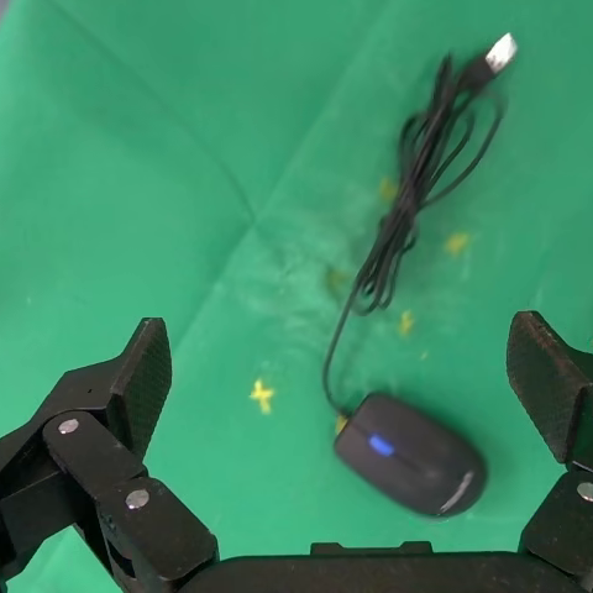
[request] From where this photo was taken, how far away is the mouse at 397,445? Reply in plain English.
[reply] I'd say 0.342 metres.
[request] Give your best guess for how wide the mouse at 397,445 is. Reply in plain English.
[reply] Close to 0.058 metres.
